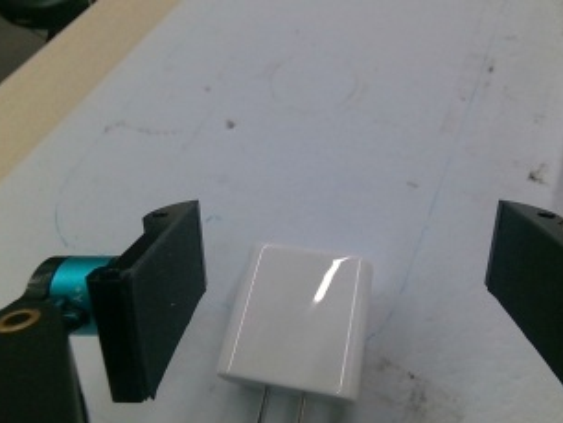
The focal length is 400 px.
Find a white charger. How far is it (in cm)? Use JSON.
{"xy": [293, 348], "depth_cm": 13.2}
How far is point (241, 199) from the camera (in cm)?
19.3
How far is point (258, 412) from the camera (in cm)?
14.6
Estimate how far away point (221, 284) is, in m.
0.17
